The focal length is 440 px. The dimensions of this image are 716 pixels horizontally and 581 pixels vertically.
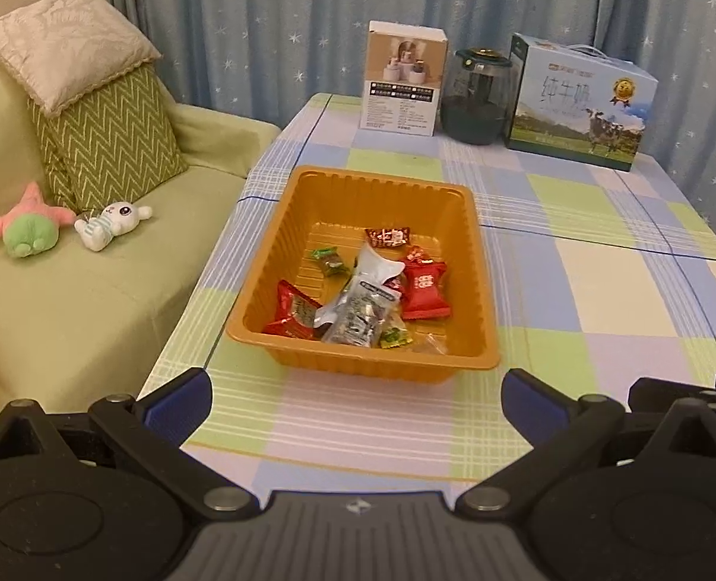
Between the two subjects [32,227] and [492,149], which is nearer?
[492,149]

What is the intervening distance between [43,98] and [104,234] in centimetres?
38.8

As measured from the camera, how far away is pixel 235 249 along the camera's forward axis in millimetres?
500

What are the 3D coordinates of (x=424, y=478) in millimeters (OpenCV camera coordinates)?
(51, 147, 323)

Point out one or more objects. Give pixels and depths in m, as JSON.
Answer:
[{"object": "pale green sofa", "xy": [72, 316], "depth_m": 0.807}, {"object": "checked pastel tablecloth-covered table", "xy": [595, 269], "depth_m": 0.522}, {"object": "wrapped snacks", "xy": [369, 299], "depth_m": 0.404}, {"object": "ribbed orange plastic tray", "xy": [274, 269], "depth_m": 0.412}]

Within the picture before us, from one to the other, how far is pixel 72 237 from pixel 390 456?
102.7cm

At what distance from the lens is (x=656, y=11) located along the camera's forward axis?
25.01 inches

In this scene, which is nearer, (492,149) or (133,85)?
(492,149)

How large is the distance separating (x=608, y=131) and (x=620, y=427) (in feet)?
2.680

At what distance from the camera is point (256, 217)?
1.800 feet

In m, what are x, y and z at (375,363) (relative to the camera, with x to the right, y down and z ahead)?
(0.013, 0.054, 0.327)

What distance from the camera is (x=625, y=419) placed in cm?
8.4

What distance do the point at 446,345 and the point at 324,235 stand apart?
205 millimetres

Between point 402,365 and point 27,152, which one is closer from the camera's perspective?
point 402,365

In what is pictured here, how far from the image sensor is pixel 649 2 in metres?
0.633

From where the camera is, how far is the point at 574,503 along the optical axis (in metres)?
0.056

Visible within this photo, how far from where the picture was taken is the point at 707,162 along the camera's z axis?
81.3cm

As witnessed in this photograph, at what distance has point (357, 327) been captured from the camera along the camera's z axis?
38.8cm
